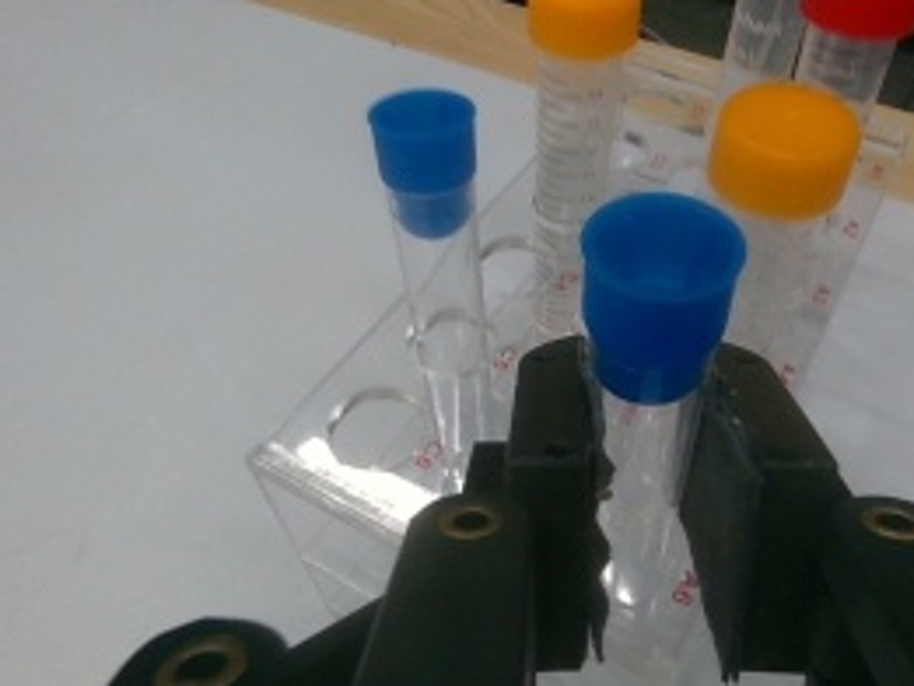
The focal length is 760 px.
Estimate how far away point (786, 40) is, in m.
0.169
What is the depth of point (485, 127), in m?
0.312
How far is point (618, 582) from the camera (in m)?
0.093
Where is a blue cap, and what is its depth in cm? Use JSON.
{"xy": [663, 246], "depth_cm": 7.3}
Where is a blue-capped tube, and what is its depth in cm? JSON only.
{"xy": [421, 120], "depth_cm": 11.5}
